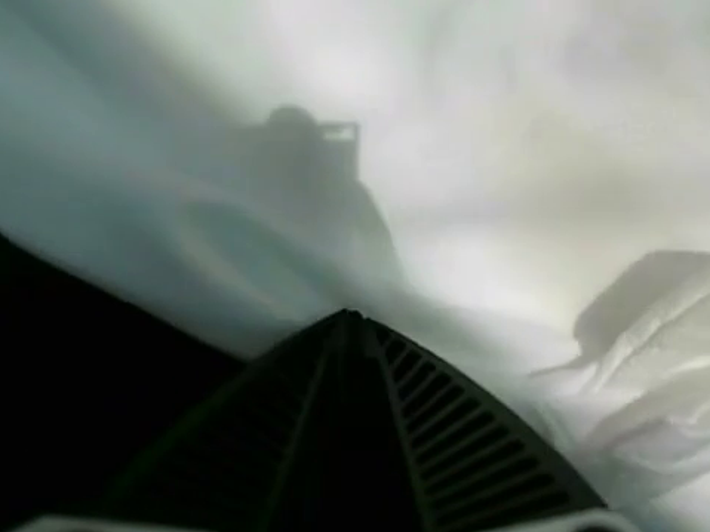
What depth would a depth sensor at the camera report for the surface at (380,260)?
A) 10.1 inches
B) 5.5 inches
B
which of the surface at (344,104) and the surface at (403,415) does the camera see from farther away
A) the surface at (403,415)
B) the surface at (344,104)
B
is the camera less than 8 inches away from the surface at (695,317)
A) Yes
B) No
A
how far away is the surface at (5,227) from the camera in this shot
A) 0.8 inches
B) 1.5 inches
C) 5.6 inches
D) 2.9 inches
C
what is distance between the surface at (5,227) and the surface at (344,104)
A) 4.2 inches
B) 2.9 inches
B
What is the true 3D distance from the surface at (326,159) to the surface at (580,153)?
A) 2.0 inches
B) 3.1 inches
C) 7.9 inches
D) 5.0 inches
A
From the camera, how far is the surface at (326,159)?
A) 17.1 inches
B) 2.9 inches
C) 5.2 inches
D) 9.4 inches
C
